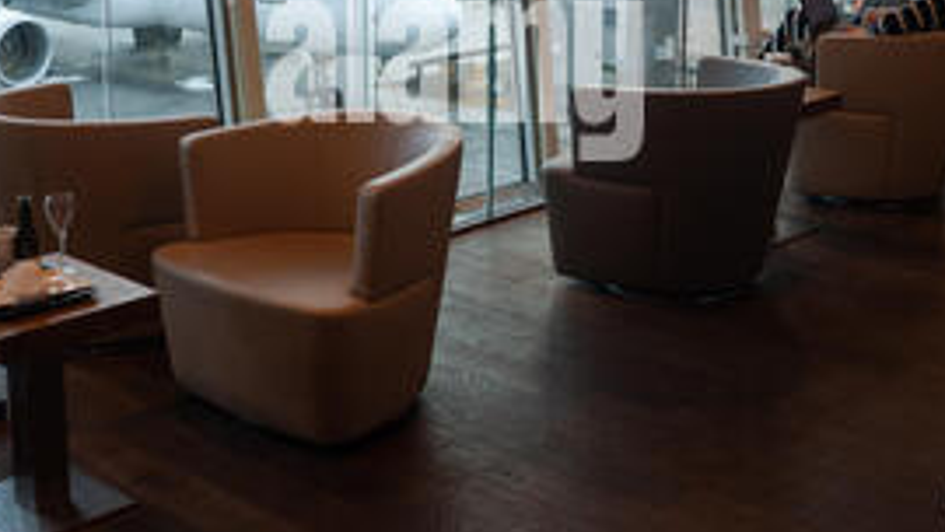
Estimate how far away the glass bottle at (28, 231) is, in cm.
361.3
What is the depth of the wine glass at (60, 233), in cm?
349.3
